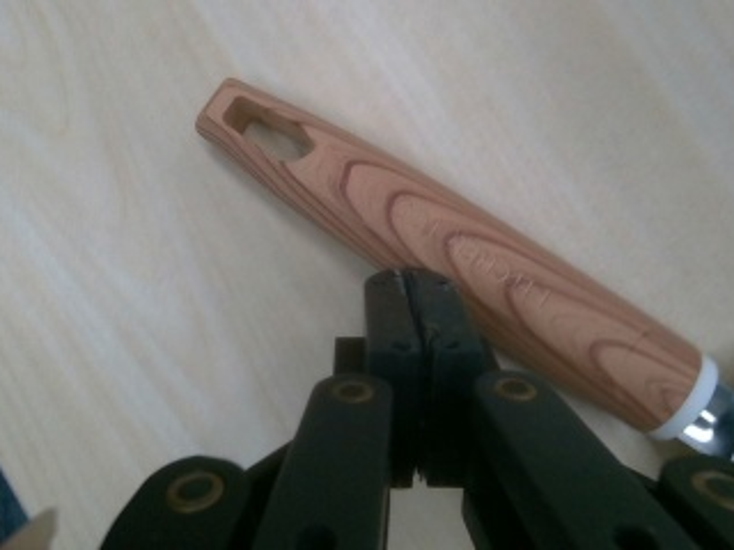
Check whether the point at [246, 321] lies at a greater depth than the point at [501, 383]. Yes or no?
Yes.

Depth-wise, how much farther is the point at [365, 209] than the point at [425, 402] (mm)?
My estimate is 34 millimeters.

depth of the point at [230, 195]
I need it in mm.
About 129 millimeters.

